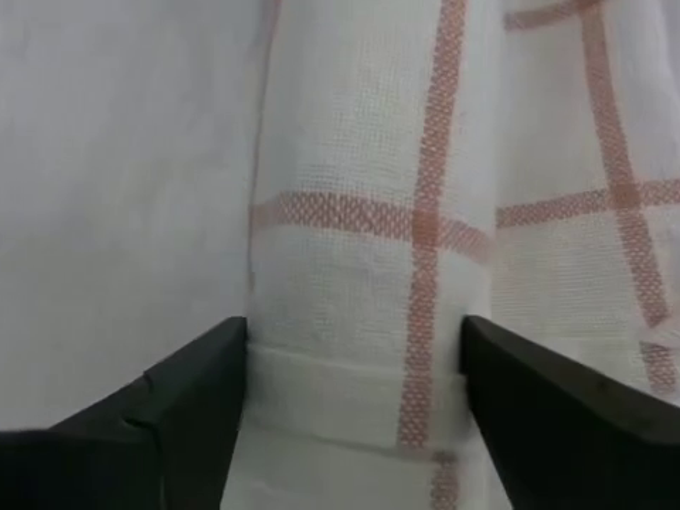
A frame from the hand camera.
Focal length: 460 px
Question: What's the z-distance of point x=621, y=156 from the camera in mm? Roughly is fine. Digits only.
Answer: 154

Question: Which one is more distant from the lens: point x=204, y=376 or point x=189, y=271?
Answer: point x=189, y=271

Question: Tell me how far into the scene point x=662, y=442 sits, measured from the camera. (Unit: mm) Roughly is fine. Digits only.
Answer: 57

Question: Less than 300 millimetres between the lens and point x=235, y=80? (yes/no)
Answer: Yes

